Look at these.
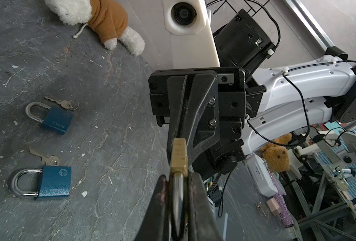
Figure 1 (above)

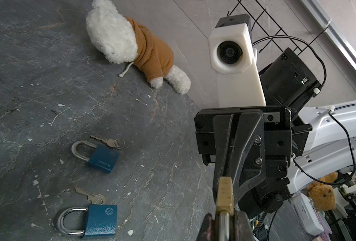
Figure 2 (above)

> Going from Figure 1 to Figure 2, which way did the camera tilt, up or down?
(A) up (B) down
(A) up
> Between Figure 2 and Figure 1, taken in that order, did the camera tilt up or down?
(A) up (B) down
(B) down
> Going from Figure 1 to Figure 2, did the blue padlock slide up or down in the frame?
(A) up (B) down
(B) down
